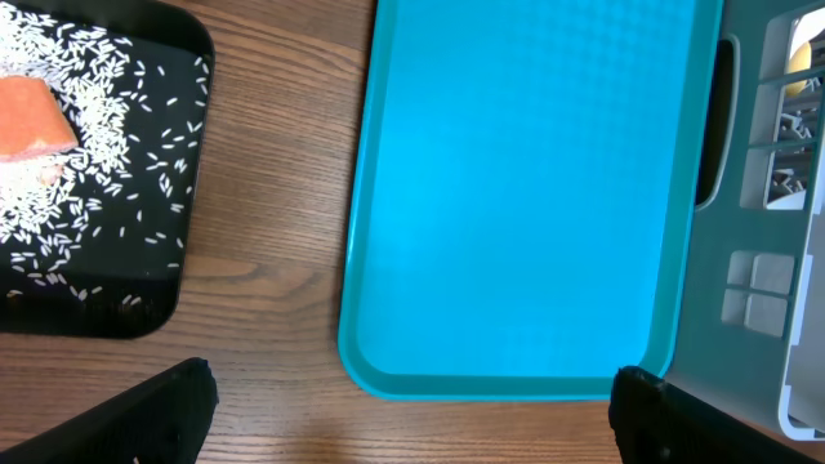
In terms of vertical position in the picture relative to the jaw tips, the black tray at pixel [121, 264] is further up.
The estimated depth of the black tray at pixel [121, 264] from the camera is 26 centimeters.
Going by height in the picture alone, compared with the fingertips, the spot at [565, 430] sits lower.
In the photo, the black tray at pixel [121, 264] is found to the left of the gripper.
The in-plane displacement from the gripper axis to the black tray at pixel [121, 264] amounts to 18 centimeters to the left and 6 centimeters down.
